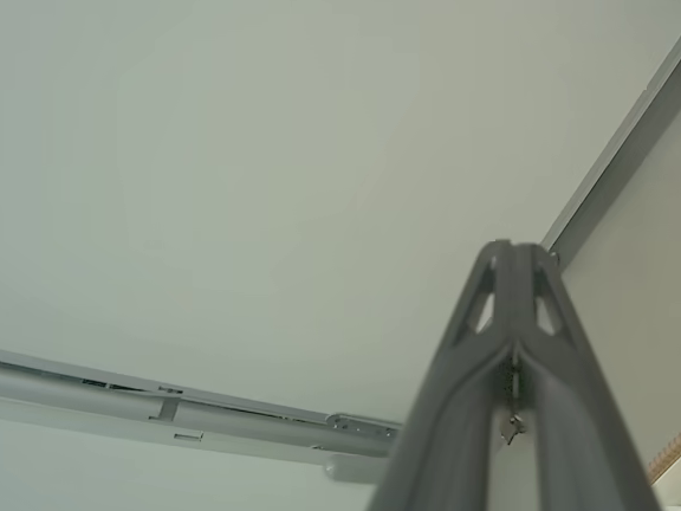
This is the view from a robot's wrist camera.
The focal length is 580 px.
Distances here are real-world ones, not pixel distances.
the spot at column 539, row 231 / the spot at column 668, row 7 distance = 352 millimeters
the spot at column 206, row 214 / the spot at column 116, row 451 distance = 328 millimeters
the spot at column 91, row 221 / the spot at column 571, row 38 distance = 645 millimeters
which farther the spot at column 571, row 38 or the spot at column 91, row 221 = The spot at column 91, row 221
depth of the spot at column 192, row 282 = 892 millimeters
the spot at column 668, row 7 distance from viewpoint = 614 millimeters
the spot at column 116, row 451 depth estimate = 862 millimeters
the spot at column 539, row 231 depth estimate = 820 millimeters
